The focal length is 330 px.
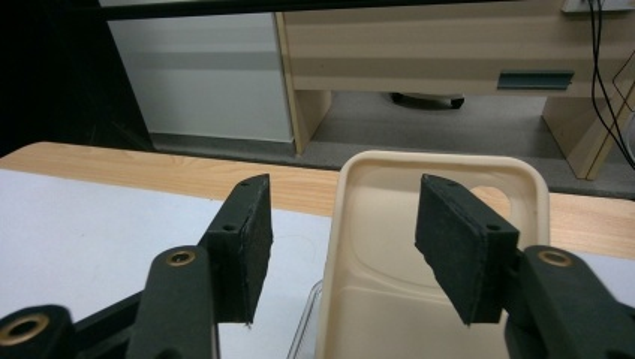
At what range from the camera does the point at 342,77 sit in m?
1.295

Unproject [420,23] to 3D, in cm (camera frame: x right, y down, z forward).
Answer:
(34.8, -52.5, 108.9)

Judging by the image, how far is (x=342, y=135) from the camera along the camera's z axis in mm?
1674

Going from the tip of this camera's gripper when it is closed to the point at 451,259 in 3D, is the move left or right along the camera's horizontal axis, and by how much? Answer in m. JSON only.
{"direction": "right", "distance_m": 0.026}

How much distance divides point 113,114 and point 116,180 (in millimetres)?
1156

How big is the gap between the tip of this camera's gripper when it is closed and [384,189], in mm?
38

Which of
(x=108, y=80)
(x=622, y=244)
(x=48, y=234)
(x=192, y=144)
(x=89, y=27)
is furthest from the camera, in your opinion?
(x=192, y=144)

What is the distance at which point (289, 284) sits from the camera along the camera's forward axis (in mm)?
230

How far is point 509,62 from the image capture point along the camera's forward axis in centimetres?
107.7

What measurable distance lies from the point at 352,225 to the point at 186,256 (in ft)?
0.285

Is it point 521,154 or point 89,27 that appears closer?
point 89,27

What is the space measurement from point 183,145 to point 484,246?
69.78 inches

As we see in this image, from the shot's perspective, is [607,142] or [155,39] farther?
[155,39]

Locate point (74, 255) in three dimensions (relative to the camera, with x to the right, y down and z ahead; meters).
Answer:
(-0.206, 0.065, 0.274)

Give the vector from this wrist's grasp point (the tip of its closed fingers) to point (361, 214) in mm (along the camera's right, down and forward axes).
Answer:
(11, 9, 30)

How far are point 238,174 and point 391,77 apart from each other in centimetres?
100.3

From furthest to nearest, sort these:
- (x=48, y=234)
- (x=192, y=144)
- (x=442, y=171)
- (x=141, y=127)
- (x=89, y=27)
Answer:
(x=192, y=144) → (x=141, y=127) → (x=89, y=27) → (x=48, y=234) → (x=442, y=171)

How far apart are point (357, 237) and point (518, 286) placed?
78 millimetres

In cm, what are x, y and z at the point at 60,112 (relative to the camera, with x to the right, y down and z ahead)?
(-100.0, -25.8, 126.1)

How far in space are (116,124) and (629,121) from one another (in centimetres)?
188.2

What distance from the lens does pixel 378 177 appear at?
0.473 feet

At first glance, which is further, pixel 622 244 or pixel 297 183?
pixel 297 183

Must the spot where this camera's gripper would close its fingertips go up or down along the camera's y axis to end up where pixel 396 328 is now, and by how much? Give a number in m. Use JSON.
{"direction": "down", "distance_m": 0.053}

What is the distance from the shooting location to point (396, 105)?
1.902 m

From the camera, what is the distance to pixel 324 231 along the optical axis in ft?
0.889

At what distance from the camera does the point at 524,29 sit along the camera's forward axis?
100.8 centimetres

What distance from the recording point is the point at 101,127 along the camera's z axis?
1.352 metres
